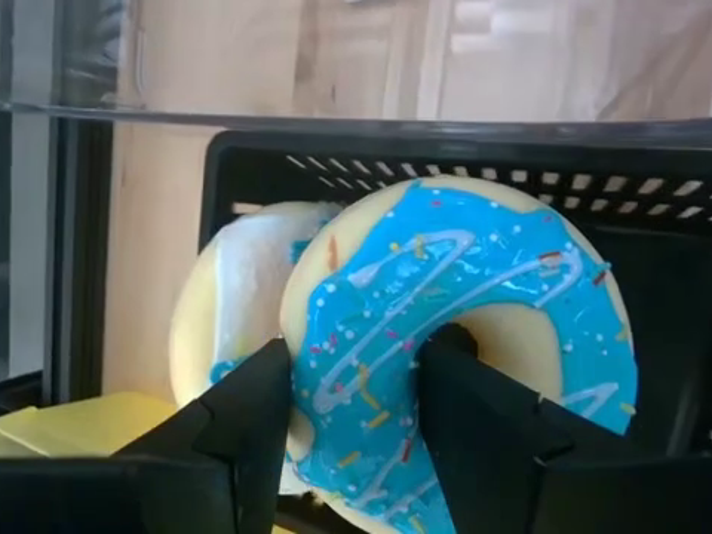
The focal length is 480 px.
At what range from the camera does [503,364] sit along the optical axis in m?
0.103

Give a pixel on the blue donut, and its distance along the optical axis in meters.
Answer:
[488, 273], 0.095 meters

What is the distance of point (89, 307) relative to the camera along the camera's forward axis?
0.222 m

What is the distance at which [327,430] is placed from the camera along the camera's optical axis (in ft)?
0.303

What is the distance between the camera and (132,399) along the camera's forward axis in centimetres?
21.5

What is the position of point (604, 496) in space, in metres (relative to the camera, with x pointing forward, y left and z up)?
(0.050, -0.025, -0.023)

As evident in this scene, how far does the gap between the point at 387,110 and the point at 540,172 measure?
0.071m

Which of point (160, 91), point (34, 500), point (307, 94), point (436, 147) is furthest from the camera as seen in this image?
point (160, 91)

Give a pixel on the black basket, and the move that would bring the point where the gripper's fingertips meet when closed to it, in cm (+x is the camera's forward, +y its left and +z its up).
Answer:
[711, 297], offset (3.3, -9.9, 1.2)

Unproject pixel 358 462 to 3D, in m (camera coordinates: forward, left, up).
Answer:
(0.094, 0.000, -0.038)

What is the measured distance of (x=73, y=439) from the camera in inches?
6.66

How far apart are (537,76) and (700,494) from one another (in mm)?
141

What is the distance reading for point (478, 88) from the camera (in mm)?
160

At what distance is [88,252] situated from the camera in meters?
0.217

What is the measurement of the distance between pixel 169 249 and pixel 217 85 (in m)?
0.073

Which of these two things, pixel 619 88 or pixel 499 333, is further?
pixel 619 88

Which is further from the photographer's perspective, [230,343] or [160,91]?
[160,91]

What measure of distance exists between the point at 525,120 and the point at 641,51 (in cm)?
3.5

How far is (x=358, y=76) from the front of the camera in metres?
0.173
